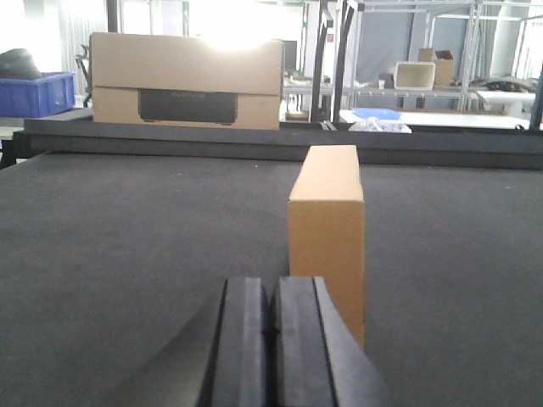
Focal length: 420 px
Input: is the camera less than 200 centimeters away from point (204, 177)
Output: yes
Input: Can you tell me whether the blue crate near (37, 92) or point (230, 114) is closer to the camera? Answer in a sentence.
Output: Point (230, 114) is nearer the lens.
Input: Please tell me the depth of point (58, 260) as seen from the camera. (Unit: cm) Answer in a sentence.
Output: The camera is 52.3 centimeters from point (58, 260).
